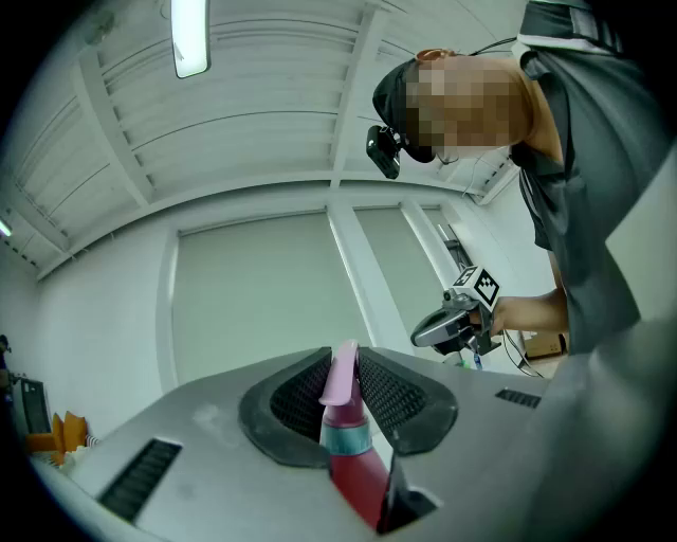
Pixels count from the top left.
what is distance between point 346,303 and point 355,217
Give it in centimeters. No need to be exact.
Straight line: 78 centimeters.

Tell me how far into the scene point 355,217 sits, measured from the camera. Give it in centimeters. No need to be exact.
143 centimeters, roughly.

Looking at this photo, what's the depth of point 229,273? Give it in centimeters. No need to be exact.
Somewhere near 115 centimeters.

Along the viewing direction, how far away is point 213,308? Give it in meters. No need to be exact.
It's roughly 1.01 meters from the lens.

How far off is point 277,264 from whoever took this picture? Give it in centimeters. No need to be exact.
Its depth is about 127 centimeters.

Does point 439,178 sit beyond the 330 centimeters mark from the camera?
no

